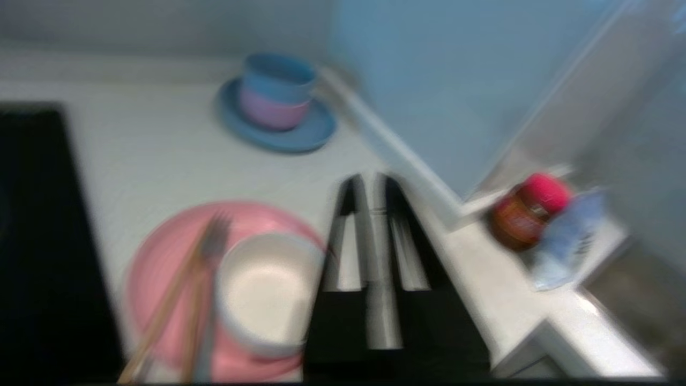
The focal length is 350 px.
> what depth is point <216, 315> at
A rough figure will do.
30cm
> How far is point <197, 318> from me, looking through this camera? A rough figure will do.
29cm
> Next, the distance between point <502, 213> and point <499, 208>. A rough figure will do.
1cm
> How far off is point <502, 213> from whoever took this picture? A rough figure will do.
51cm
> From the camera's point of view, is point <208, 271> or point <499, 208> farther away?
Point <499, 208>
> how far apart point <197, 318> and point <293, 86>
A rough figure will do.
32cm
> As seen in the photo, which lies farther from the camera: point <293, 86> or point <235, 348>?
Point <293, 86>
